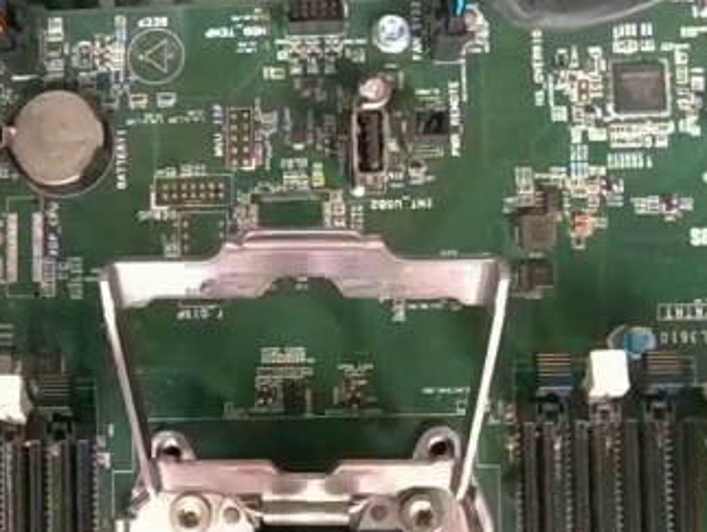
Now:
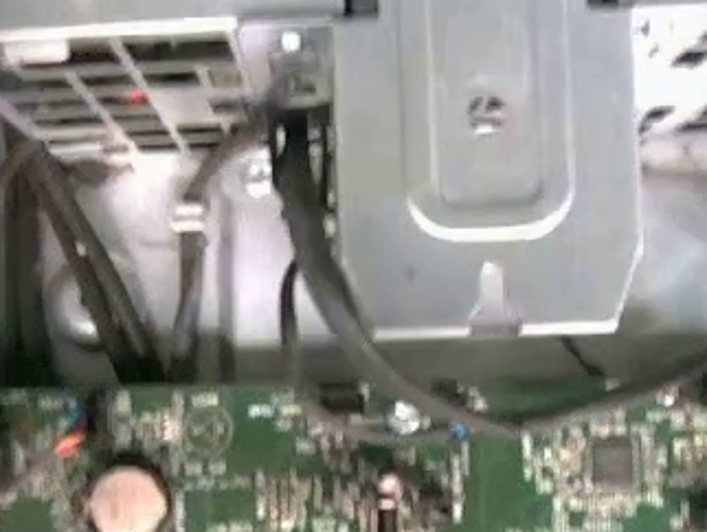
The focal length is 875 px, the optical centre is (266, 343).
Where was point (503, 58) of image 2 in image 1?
out of view
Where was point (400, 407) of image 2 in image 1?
[387, 22]
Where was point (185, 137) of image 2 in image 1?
out of view
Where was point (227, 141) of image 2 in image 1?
out of view
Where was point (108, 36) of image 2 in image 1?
out of view
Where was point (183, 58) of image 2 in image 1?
out of view
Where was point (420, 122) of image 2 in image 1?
out of view
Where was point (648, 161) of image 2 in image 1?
out of view
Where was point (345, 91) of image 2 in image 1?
out of view
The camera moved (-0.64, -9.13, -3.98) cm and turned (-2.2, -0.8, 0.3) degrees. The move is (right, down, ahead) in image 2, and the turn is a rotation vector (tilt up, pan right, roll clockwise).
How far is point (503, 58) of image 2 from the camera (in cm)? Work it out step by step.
Same point in image 1: out of view, so can't triangulate
Depth by eye ≈ 14.1 cm
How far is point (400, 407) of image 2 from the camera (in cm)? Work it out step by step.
Same point in image 1: (387, 22)
Lens distortion: small
Corrected for the turn = (387, 22) rotated by (2.2, 0.8, -0.3) degrees = (400, -18)
Parallax in y = -18 - 407 = -425 px
Pixels from centre = -18 - 343 = -361 px
Depth = (focal length · move down - pixels from centre · move ahead) / parallax = (875 · (-9.13) - (-361) · (-3.98)) / (-425) = (-7988.75 - 1436.78) / (-425) = -9425.53 / (-425) = 22.2 cm
